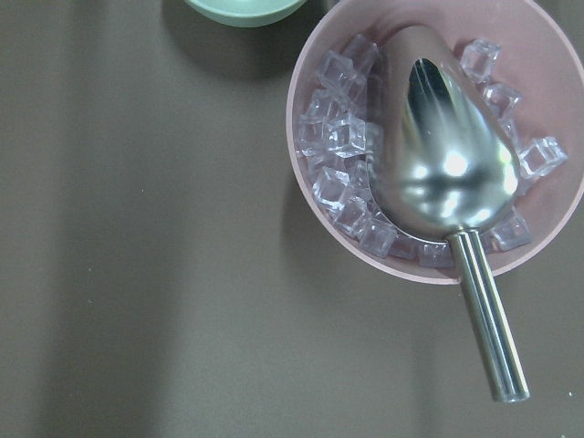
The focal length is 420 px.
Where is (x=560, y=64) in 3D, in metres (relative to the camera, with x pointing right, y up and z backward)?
(0.180, 0.103, -0.282)

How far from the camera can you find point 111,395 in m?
0.339

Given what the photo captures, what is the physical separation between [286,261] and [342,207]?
8.7 centimetres

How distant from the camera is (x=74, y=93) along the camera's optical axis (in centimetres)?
34.6

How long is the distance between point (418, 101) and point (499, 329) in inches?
5.90

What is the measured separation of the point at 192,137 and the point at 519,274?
307 mm

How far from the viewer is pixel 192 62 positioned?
1.166 ft

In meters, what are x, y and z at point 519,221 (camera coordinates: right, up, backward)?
(0.154, -0.002, -0.287)

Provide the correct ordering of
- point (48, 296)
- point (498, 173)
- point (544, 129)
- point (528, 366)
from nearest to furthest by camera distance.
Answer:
point (498, 173), point (544, 129), point (48, 296), point (528, 366)

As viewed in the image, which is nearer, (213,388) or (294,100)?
(294,100)

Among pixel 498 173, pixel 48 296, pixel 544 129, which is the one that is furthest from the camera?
pixel 48 296

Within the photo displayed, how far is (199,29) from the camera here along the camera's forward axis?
35.7 cm

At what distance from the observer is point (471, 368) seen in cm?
36.6

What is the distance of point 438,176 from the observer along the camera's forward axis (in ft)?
0.862

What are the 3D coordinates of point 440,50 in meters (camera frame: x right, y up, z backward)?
(0.101, 0.115, -0.290)

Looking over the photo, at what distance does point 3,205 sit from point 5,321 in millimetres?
93

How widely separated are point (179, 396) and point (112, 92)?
0.256 m

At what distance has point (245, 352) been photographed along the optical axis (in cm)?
35.0

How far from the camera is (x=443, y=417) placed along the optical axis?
1.186 ft

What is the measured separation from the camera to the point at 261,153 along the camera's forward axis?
358mm

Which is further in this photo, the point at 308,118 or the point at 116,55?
the point at 116,55

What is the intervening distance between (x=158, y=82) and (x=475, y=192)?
0.860 ft

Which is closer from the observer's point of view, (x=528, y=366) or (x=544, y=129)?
(x=544, y=129)
